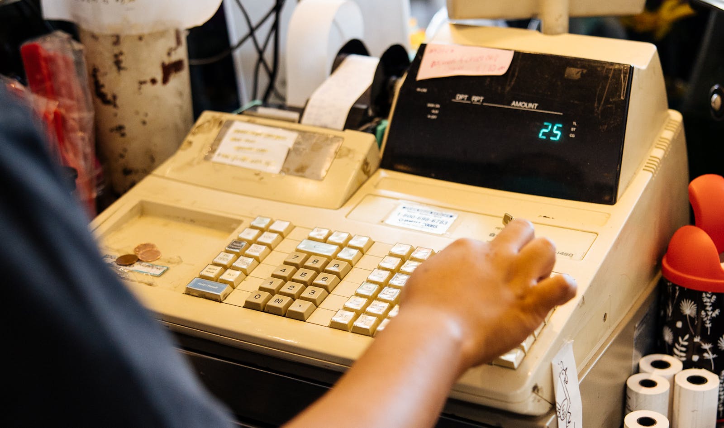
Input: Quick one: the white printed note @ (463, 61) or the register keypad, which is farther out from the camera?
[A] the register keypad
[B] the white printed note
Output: [B]
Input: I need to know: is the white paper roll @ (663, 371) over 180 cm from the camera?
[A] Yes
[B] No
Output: [B]
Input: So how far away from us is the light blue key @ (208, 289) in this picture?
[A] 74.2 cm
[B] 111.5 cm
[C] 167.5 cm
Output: [A]
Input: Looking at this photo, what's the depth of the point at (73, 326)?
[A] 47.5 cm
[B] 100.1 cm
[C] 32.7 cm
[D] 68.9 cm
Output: [A]
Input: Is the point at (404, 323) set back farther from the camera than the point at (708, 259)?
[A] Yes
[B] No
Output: [B]
